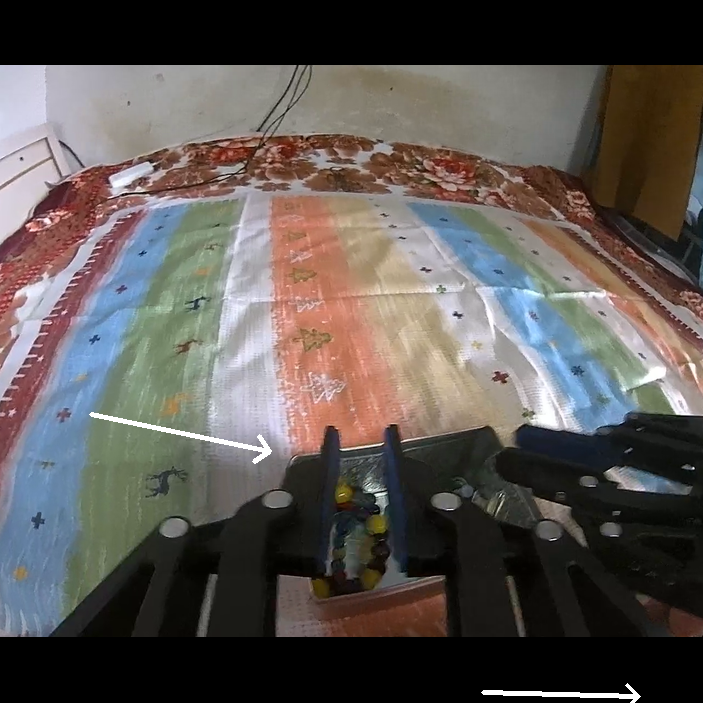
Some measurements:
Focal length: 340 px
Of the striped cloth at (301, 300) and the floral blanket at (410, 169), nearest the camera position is the striped cloth.
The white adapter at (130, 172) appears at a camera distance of 75 centimeters.
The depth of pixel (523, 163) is 108 centimeters.
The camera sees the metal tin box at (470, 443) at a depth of 22 centimeters.
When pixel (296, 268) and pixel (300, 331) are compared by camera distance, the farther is pixel (296, 268).
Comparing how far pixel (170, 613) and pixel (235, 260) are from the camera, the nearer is pixel (170, 613).
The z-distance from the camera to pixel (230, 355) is 33 centimeters.
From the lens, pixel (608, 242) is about 84 centimeters away.
